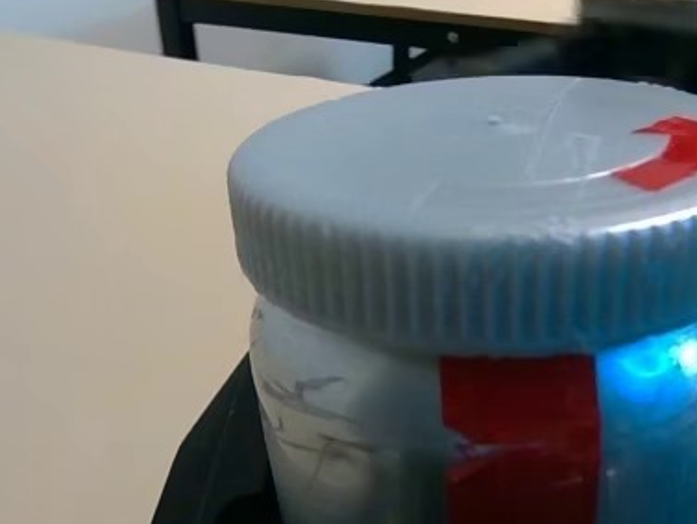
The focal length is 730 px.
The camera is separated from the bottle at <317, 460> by 7.4 cm.
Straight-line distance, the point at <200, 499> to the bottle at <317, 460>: 1.6 cm.
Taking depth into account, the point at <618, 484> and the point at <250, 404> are 4.8 cm apart.
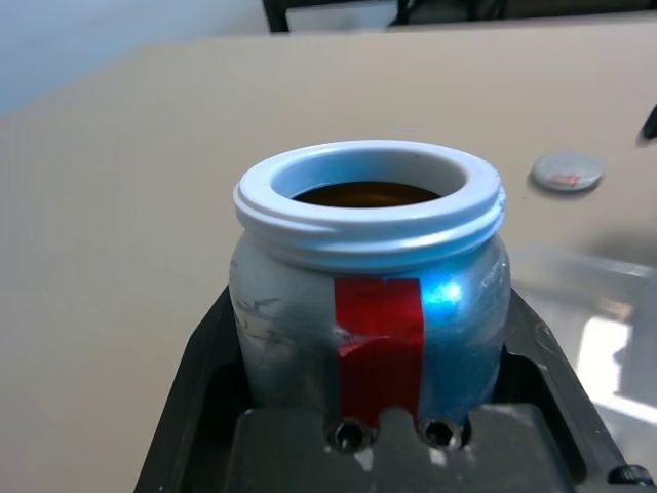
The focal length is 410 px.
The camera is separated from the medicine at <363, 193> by 10.3 cm.
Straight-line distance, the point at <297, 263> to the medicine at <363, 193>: 3.9 cm.
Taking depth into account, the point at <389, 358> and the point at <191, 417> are 3.6 cm apart.
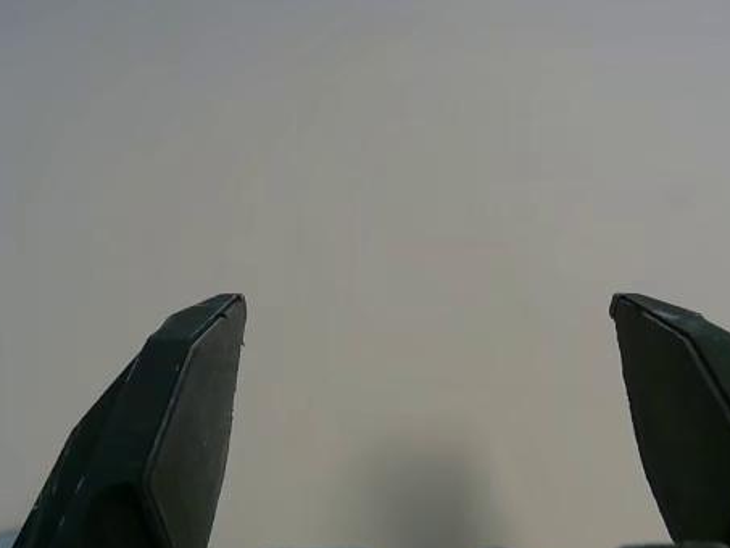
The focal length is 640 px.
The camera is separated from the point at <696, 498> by 8.8 cm.
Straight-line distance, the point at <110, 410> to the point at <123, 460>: 1.2 cm.
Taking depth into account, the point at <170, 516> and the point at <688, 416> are 7.4 cm apart.
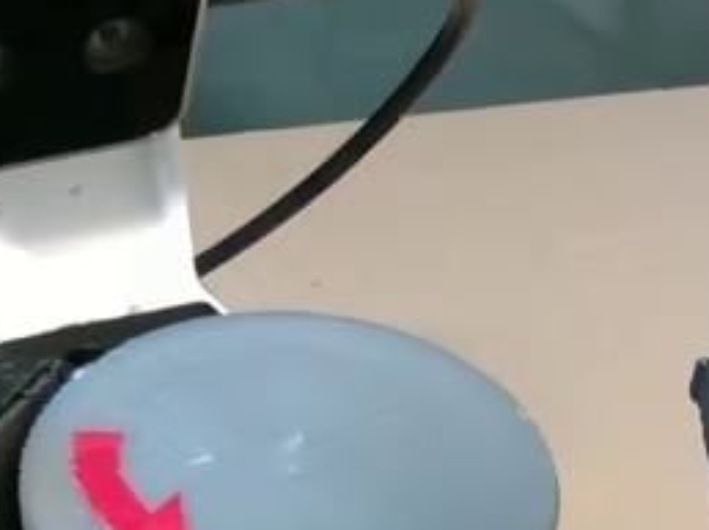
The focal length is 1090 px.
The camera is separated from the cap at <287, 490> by 9.6 cm.
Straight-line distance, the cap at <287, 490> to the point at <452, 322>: 41.2 cm.
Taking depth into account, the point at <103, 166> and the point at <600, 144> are 55.9 cm apart.
